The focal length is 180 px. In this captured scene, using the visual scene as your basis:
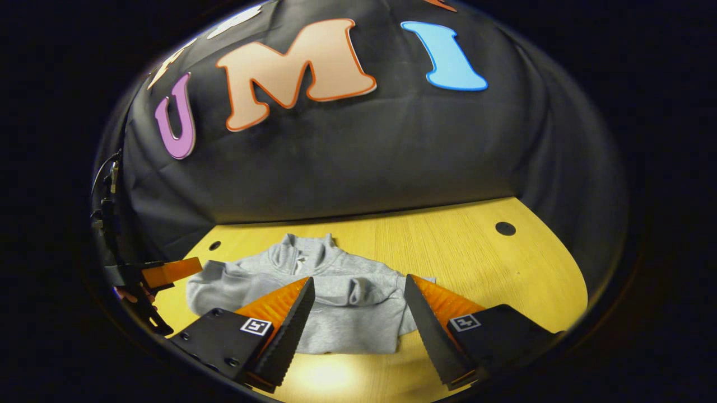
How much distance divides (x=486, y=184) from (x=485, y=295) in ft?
1.089

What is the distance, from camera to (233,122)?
32.3cm

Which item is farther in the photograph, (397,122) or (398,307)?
(397,122)

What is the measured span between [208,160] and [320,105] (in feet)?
1.226

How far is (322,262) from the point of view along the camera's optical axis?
33.3 centimetres

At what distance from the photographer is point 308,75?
282 millimetres

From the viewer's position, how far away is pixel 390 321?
18.4 cm

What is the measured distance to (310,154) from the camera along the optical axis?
381mm

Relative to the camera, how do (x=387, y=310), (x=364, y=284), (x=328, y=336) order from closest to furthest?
(x=328, y=336) < (x=387, y=310) < (x=364, y=284)

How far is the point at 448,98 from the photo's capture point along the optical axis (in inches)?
11.92

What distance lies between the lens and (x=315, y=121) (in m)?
0.343

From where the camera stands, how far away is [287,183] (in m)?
0.418

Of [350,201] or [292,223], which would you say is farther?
[292,223]

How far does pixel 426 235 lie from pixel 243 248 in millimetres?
469

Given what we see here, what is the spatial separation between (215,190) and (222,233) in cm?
18.5

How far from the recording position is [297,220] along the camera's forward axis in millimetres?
495

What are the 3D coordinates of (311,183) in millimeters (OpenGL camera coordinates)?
(-113, 63, -414)

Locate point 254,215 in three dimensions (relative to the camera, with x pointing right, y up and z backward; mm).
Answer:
(-315, -32, -475)

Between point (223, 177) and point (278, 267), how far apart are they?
0.342 metres

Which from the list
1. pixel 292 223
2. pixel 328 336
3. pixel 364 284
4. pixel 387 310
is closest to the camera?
pixel 328 336

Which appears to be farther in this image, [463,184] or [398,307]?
[463,184]

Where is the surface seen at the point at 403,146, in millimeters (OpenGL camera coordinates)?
(97, 148, -361)

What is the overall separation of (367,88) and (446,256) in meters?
0.411
